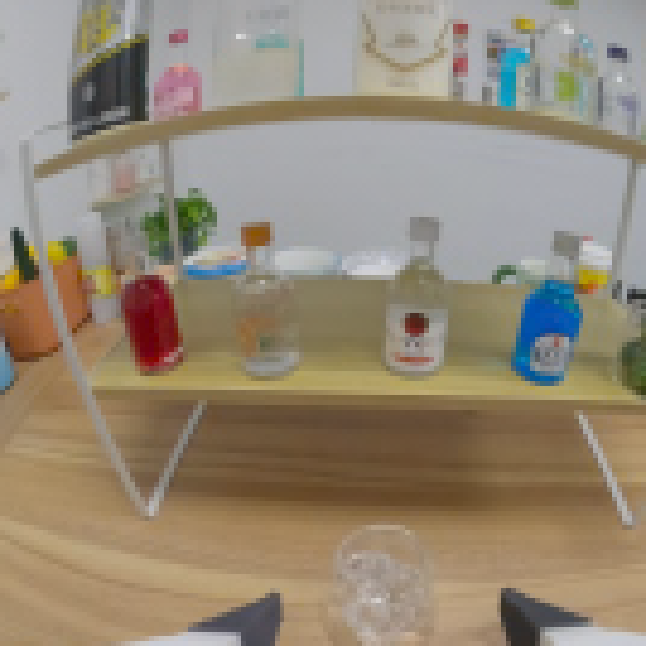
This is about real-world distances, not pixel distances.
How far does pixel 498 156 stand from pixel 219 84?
194.6cm

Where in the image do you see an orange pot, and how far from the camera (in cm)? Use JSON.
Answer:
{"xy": [26, 310], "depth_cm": 62.1}

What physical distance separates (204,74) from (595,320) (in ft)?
6.920

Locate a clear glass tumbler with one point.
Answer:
(378, 590)

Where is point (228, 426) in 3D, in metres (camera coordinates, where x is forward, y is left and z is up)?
(0.474, 0.112, -0.117)

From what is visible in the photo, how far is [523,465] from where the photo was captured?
1.264 ft

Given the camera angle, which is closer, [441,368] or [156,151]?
[441,368]

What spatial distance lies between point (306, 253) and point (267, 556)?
517 millimetres

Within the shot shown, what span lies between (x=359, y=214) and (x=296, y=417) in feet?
5.585

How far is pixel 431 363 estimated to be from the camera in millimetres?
258

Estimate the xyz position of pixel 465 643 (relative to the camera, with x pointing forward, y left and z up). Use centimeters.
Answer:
(22.7, -9.8, -23.1)

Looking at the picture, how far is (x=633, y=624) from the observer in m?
0.202

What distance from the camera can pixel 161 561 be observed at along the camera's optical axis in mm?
311

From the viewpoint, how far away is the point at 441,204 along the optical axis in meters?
1.954

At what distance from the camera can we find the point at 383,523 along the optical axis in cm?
34.0

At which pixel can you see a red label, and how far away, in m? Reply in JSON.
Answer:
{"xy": [417, 310], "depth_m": 0.241}

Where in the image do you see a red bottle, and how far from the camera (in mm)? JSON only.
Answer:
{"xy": [151, 320], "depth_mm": 271}

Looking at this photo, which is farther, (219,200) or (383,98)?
(219,200)

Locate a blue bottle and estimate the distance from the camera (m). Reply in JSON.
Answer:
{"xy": [547, 330], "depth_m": 0.234}

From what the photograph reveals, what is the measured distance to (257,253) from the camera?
0.247 meters

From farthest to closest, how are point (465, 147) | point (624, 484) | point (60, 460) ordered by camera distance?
point (465, 147) → point (60, 460) → point (624, 484)

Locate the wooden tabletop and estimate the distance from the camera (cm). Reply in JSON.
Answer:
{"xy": [108, 542], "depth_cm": 32.7}

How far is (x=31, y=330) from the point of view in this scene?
0.641 metres
